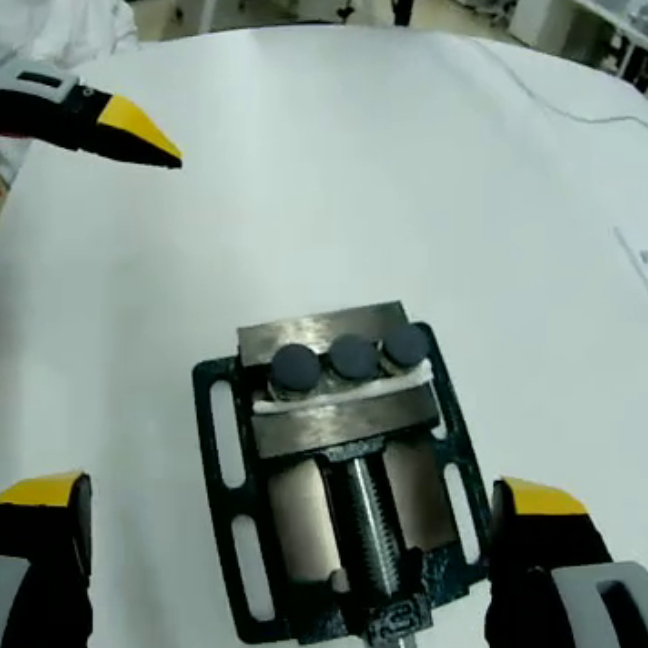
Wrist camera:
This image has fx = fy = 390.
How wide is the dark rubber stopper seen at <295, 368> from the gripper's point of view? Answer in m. 0.019 m
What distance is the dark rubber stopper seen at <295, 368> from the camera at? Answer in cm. 13.9 cm
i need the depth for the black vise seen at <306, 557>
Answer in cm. 13.4 cm
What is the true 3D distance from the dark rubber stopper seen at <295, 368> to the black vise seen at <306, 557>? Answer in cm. 8.2 cm
